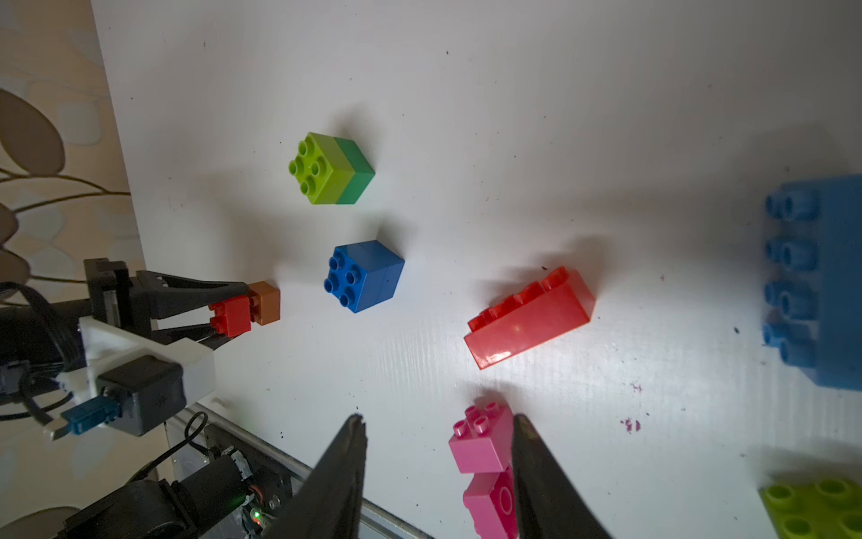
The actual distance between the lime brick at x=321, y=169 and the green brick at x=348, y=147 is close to 3.4 cm.
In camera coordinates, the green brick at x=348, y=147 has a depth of 21.5 cm.
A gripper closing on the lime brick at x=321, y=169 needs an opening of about 3.5 cm.
